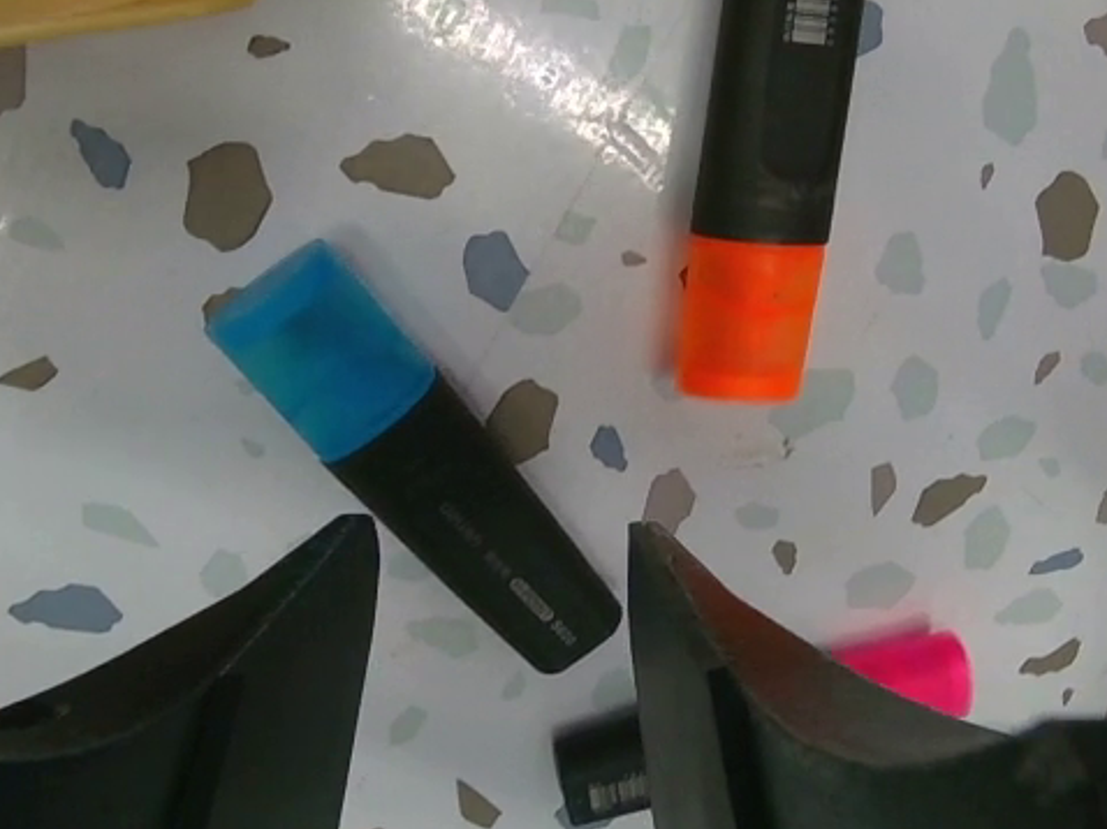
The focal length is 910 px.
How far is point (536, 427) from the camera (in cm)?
18.7
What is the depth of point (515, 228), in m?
0.171
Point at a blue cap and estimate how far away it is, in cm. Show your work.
Position in the image: (311, 339)
Edges: (259, 279), (388, 428)
Span in pixels = sqrt((388 - 259)^2 + (428 - 279)^2) = 197 px
Physical span ≈ 3.4 cm
Distance = focal length * physical span / span in pixels = 910 * 3.4 / 197 = 15.7 cm
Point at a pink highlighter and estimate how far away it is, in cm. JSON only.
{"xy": [922, 665], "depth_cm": 22.2}
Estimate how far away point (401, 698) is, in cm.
20.4
